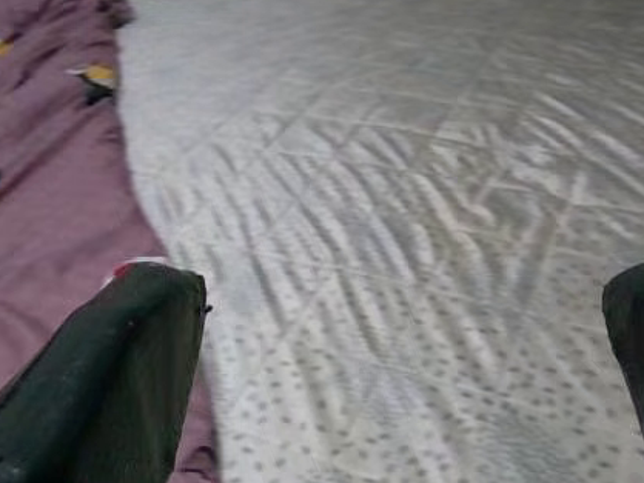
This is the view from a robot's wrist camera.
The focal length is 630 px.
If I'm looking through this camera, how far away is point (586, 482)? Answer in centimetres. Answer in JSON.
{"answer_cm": 41.9}
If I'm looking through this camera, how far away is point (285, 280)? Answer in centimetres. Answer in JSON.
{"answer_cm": 60.1}
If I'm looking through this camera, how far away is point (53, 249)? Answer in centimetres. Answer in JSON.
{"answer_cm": 62.2}
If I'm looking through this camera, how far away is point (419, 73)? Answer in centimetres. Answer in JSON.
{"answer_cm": 92.7}
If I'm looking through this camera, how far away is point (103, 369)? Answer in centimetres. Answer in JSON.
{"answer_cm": 6.9}
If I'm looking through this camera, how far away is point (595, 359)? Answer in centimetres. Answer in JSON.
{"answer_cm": 49.6}
